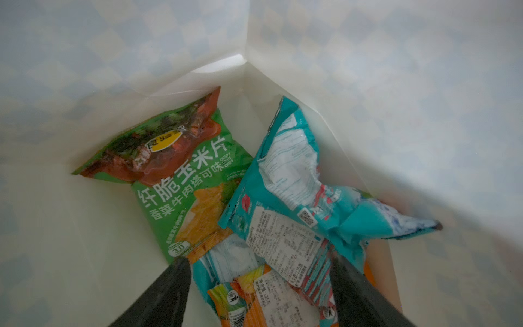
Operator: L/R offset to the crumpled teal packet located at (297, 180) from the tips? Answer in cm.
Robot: right: 2.7
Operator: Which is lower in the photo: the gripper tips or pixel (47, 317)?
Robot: pixel (47, 317)
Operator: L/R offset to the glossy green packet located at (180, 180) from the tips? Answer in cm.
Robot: left: 6.5
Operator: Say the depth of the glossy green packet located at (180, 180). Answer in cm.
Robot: 15.1
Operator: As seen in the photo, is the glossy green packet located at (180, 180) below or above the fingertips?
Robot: above
